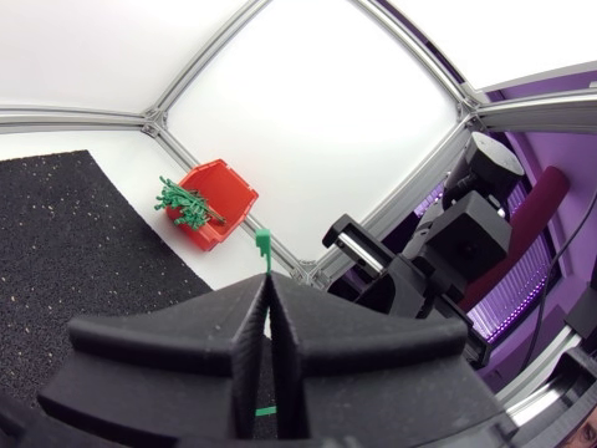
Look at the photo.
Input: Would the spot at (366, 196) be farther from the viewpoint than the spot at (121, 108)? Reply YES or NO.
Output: YES
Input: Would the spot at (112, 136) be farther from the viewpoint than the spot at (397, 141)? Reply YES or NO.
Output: NO
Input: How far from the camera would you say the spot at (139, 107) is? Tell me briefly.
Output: 68.3 centimetres or so.
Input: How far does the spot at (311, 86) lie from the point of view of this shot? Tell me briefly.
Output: 74.3 centimetres from the camera.
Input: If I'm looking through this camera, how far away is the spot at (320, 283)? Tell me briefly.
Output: Roughly 83.6 centimetres from the viewpoint.
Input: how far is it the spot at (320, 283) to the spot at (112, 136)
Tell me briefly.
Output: Best guess: 71.2 centimetres.
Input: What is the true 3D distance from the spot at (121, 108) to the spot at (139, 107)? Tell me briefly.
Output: That's roughly 8.1 centimetres.
